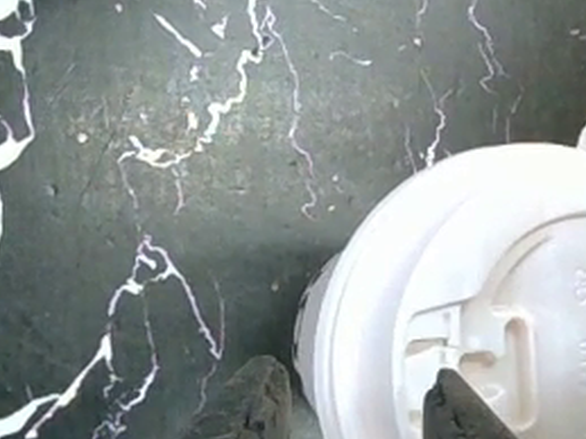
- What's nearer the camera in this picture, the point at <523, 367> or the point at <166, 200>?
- The point at <523, 367>.
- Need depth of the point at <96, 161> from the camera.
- Roughly 289 mm from the viewpoint.
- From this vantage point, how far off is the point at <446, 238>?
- 153 mm, roughly.
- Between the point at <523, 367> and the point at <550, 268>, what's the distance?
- It comes to 17 mm.
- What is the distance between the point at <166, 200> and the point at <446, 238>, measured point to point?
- Close to 151 mm.
